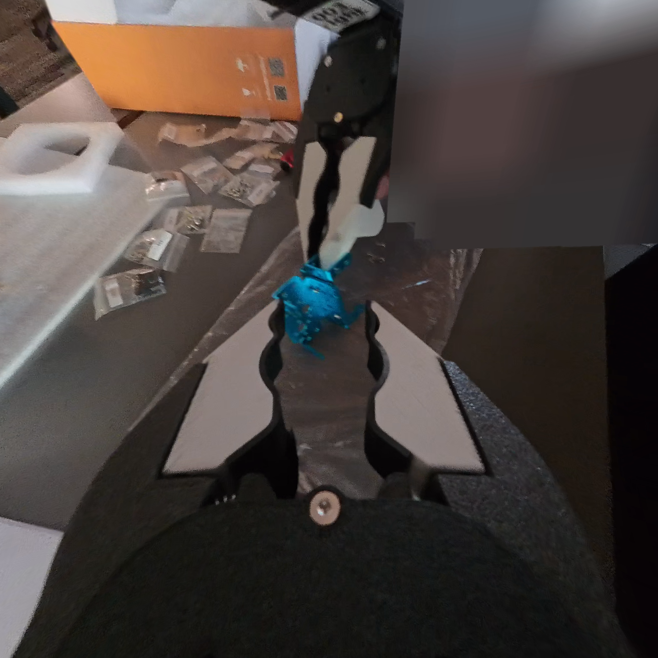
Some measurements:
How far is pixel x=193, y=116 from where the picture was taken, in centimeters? 38.0cm.
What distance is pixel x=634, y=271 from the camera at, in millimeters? 228mm.
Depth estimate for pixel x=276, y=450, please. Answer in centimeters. 7.4cm.
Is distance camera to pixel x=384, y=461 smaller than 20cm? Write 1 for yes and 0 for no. 1
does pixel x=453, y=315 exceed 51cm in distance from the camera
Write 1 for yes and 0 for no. 0
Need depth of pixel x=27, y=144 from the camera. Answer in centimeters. 33.1cm.
